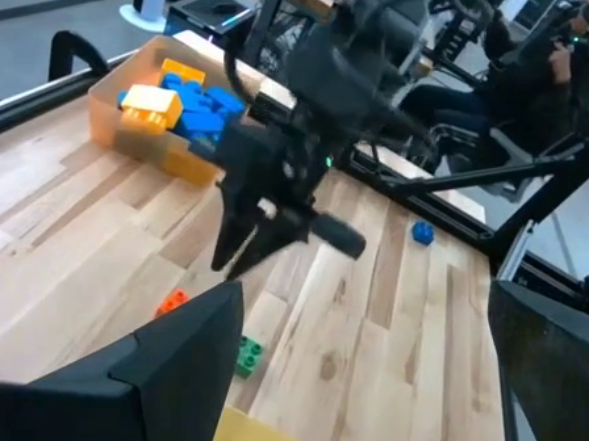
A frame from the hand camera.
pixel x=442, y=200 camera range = 82.9cm
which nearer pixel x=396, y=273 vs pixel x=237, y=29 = pixel x=396, y=273
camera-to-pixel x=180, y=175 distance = 60.8cm
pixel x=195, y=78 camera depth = 69.7cm
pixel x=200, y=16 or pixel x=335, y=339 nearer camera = pixel x=335, y=339
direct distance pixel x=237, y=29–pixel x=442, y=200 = 153.8cm
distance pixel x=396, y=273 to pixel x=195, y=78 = 44.5cm
